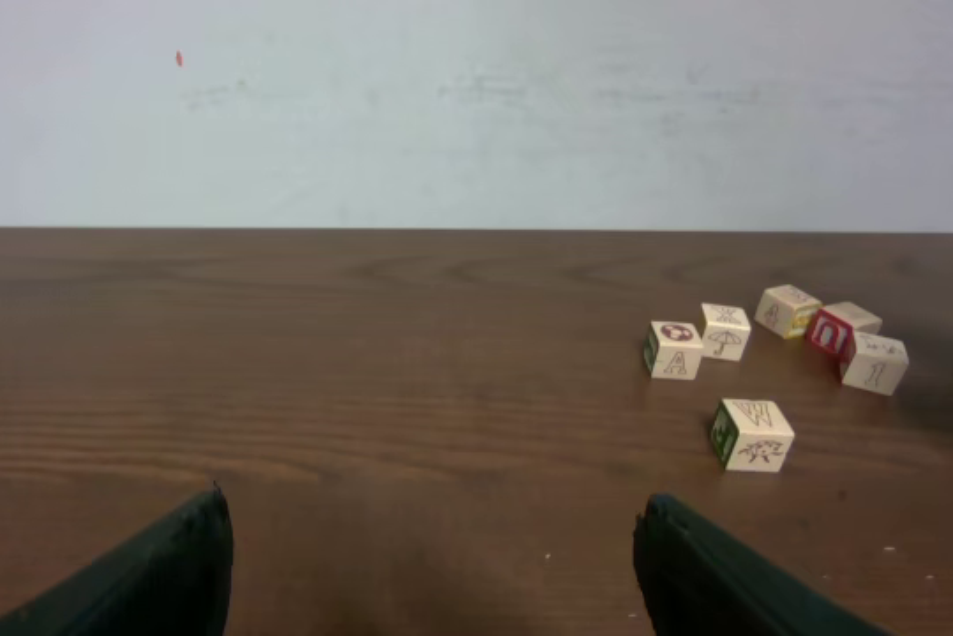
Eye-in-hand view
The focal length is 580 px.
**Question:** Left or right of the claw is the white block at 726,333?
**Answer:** Right

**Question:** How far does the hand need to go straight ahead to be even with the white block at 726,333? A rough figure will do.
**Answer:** 0.30m

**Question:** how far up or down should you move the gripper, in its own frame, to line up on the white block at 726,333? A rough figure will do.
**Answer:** Down 0.12m

